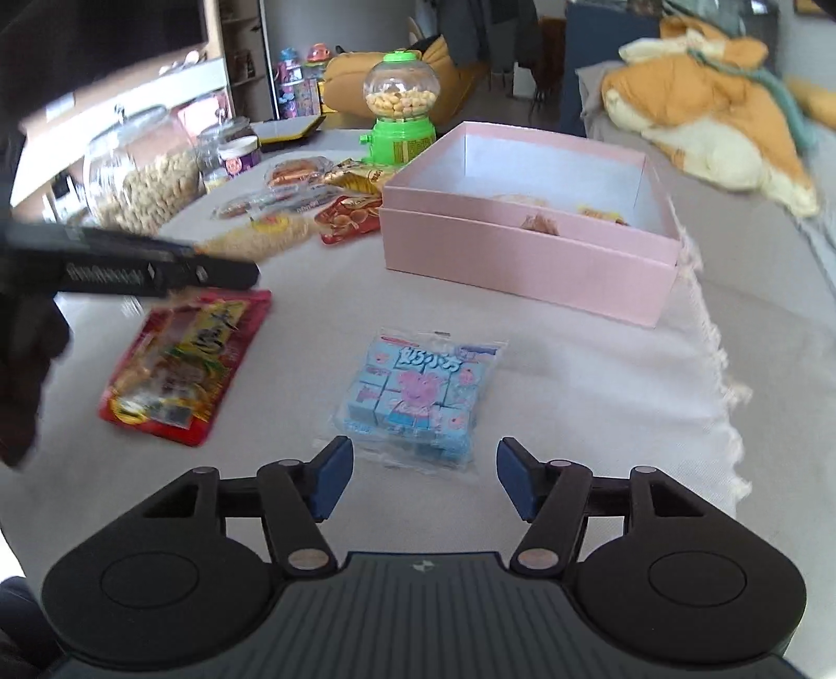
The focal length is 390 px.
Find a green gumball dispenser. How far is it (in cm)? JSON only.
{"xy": [402, 88], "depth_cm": 34.8}
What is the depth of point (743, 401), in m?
0.191
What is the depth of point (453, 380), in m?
0.192
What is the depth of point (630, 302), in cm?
22.6
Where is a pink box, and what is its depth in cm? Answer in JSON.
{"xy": [445, 225], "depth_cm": 23.9}
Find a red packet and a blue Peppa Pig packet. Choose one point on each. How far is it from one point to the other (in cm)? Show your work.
Red packet: pixel (166, 387), depth ≈ 20.2 cm
Blue Peppa Pig packet: pixel (407, 409), depth ≈ 18.1 cm
Gap across the image ≈ 15.1 cm
Depth gap = 20.2 − 18.1 = 2.1 cm
Distance = √(gap across the image² + depth gap²) = √(15.1² + 2.1²) = 15.2 cm
